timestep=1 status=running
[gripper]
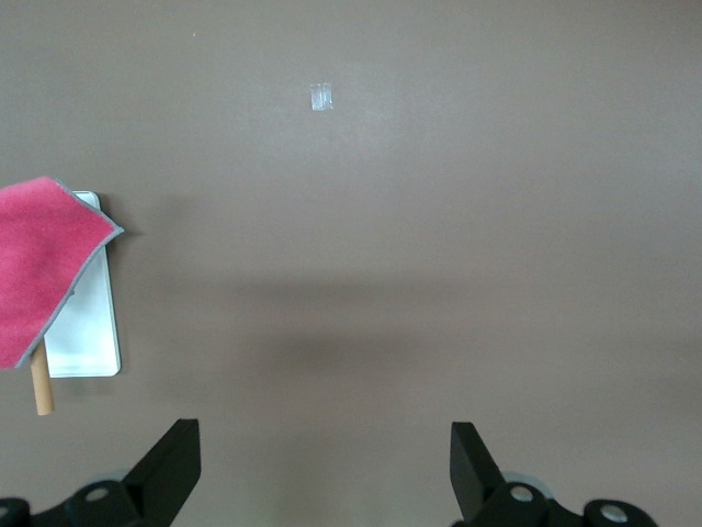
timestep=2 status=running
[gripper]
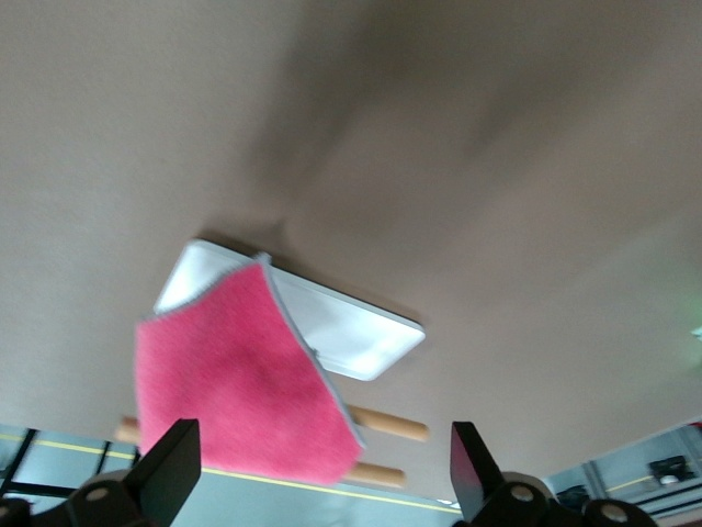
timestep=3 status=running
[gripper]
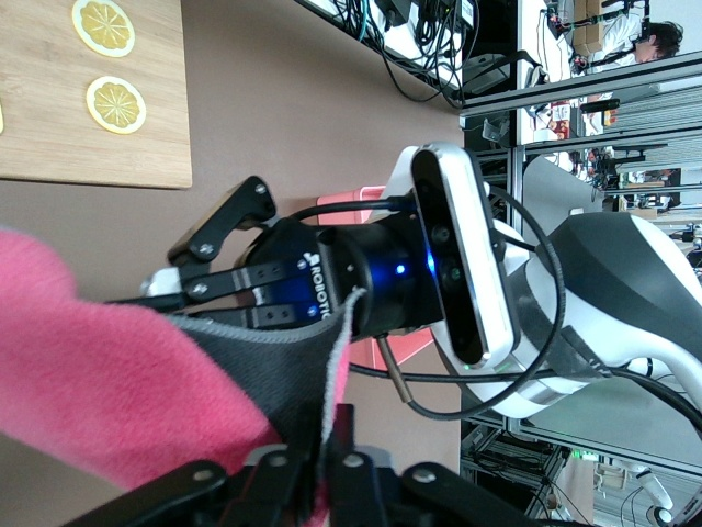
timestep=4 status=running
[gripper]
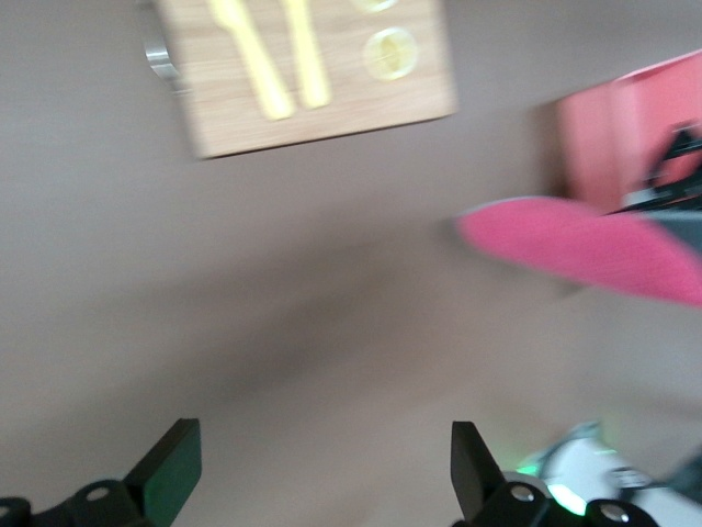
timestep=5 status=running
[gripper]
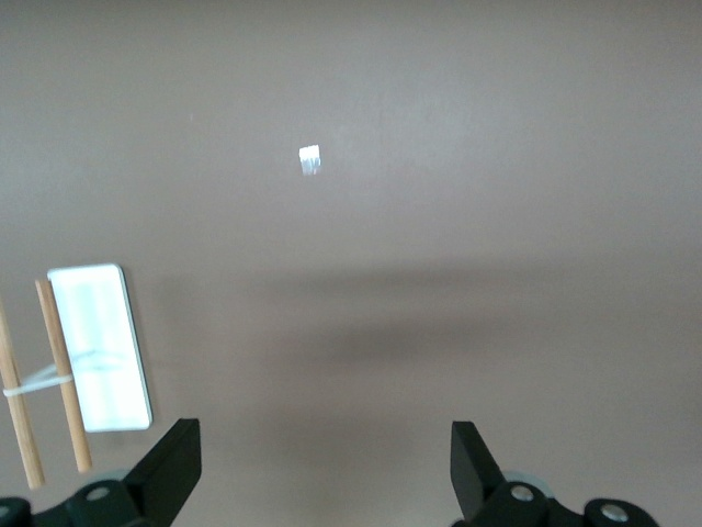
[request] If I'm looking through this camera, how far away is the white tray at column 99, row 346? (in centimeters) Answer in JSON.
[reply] {"result_cm": 60.3}
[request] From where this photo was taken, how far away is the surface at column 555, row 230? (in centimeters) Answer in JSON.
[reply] {"result_cm": 51.6}
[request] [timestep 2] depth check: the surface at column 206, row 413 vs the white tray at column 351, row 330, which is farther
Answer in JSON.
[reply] {"result": "white tray at column 351, row 330"}
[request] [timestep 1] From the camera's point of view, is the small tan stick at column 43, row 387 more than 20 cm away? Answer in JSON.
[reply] {"result": true}
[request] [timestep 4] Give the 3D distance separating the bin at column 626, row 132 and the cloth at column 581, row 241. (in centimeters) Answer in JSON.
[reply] {"result_cm": 31.4}
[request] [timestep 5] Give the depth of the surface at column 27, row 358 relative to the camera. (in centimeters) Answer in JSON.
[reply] {"result_cm": 62.1}
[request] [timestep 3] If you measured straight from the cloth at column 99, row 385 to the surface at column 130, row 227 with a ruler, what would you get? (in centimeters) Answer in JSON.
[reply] {"result_cm": 38.2}
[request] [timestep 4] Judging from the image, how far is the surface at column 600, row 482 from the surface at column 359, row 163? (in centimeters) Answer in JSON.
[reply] {"result_cm": 78.5}
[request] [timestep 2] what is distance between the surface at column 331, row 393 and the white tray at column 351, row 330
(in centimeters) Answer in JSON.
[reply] {"result_cm": 10.2}
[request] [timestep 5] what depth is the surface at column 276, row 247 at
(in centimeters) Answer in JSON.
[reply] {"result_cm": 55.4}
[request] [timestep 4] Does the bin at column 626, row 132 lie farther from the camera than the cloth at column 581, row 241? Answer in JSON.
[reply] {"result": true}
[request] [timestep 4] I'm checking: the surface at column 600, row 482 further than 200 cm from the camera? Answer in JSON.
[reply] {"result": false}
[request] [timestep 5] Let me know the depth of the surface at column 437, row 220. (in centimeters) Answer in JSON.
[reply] {"result_cm": 52.8}
